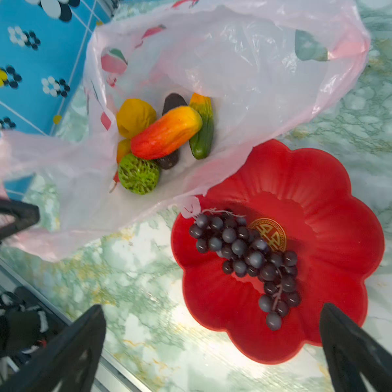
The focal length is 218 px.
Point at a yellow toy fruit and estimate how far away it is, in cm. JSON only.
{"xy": [135, 117], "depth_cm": 36.0}
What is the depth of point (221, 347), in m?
0.308
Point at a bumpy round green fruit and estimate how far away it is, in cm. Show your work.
Location: (138, 173)
Opposite edges: (132, 192), (143, 159)
Size in the image = sqrt((143 - 132)^2 + (192 - 159)^2) = 35 px
Real size ≈ 5.8 cm
Distance from the camera = focal length * real size / size in the image = 218 * 5.8 / 35 = 36.1 cm
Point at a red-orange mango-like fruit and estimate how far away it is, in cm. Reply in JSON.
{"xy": [167, 132], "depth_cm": 33.8}
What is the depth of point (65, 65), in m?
0.619
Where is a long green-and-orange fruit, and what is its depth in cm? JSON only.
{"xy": [201, 132], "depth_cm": 36.8}
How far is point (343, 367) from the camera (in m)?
0.080
